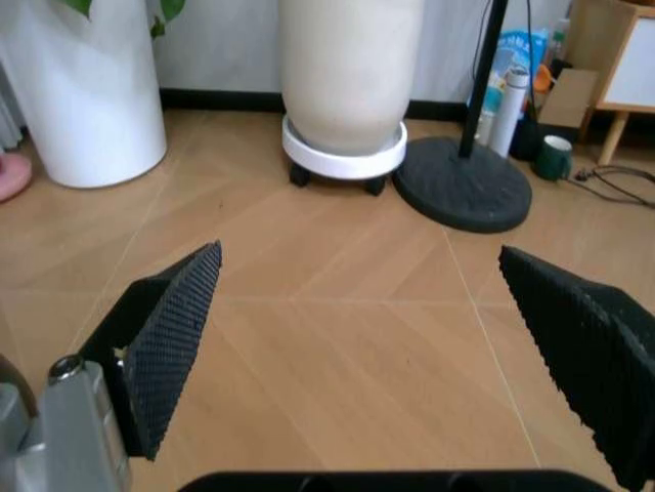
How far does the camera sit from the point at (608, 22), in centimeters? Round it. The point at (608, 22) is at a depth of 106 centimeters.
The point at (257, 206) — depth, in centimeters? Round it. The estimated depth of the point at (257, 206) from the camera is 94 centimeters.
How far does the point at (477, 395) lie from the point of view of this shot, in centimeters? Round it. The point at (477, 395) has a depth from the camera of 60 centimeters.
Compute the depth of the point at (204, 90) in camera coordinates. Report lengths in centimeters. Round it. The camera is separated from the point at (204, 90) by 134 centimeters.
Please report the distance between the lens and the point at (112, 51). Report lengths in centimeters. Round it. The point at (112, 51) appears at a camera distance of 84 centimeters.
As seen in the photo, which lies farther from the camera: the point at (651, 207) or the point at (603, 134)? Of the point at (651, 207) and the point at (603, 134), the one with the larger depth is the point at (603, 134).
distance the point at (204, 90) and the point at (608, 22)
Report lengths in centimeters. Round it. The estimated distance from the point at (608, 22) to the point at (204, 90) is 144 centimeters.
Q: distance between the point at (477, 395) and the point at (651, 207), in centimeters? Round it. The point at (651, 207) lies at a distance from the point at (477, 395) of about 93 centimeters.
